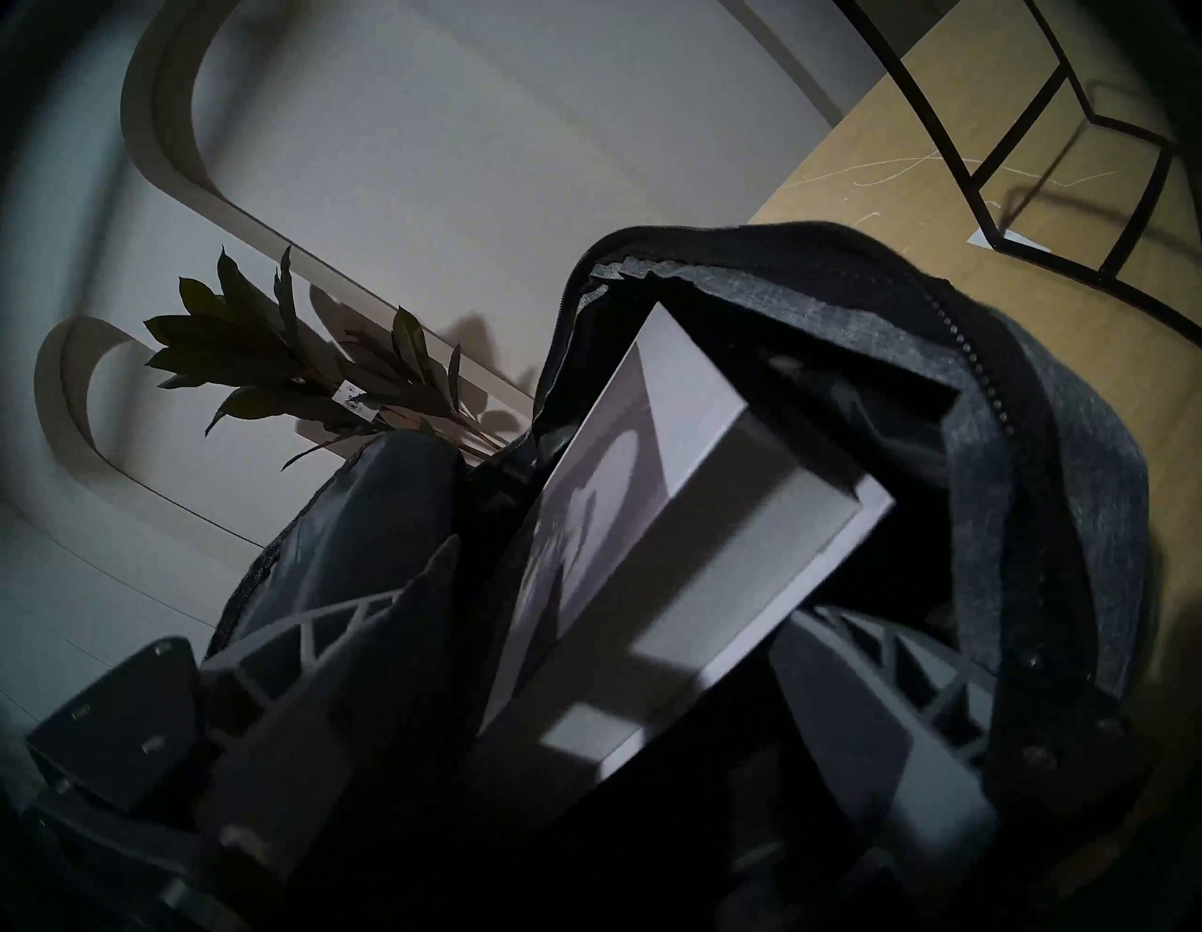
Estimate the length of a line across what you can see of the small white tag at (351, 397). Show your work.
Physical size ≈ 12.7 cm
Endpoints: (338, 388), (376, 414)
Size in pixels = √((376 - 338)² + (414 - 388)²) = 46 px
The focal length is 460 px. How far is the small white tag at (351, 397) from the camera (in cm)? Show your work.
Distance from the camera = focal length × physical size / size in pixels = 460 × 12.7 / 46 = 127.0 cm
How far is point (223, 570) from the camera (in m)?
1.714
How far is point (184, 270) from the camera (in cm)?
112.6
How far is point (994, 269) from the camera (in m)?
0.171
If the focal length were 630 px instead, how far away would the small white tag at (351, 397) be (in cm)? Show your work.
Distance from the camera = focal length × physical size / size in pixels = 630 × 12.7 / 46 = 173.9 cm
